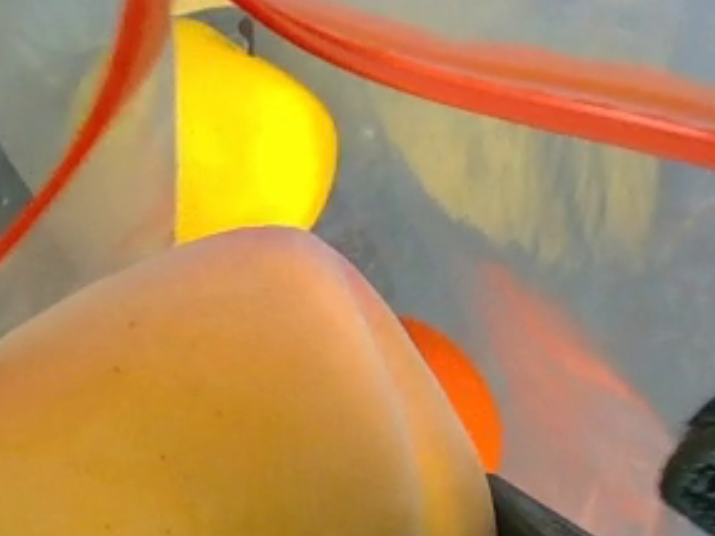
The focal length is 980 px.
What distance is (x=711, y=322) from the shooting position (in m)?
0.485

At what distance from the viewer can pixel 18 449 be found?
0.099 metres

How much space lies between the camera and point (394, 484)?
0.341ft

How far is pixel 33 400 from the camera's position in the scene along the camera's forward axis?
0.337 feet

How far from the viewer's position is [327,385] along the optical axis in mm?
106

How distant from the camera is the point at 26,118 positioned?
1.001 ft

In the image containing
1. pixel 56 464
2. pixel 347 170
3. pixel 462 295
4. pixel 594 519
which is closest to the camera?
pixel 56 464

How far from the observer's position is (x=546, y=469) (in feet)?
1.369

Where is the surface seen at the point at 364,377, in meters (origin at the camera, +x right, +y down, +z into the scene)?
(0.001, 0.012, 0.109)

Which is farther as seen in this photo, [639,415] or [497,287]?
[639,415]

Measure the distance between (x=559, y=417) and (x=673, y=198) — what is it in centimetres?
12.1

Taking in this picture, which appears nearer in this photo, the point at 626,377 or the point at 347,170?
the point at 347,170

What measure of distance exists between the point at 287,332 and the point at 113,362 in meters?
0.020

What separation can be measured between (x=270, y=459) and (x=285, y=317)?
0.017 m

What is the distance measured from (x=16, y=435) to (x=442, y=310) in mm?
301

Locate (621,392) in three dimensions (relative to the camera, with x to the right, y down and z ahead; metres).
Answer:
(0.115, 0.056, 0.447)

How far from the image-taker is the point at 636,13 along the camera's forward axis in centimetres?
46.6

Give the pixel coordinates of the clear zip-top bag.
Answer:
(591, 175)
